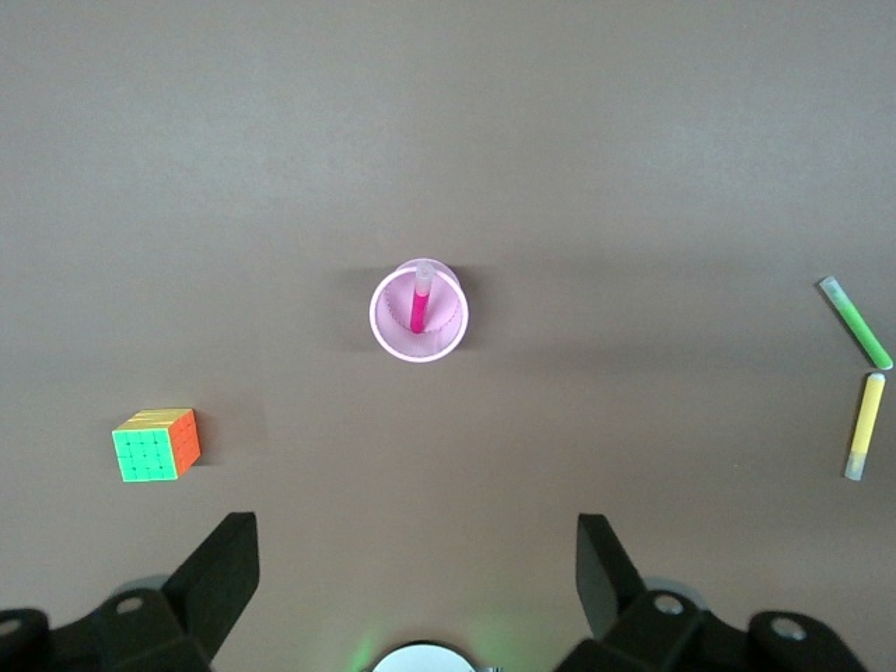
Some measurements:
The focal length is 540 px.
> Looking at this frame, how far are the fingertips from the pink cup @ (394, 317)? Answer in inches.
~17.3 inches
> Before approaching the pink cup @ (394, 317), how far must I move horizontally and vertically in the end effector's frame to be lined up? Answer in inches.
2.1 inches to the left / 2.0 inches up
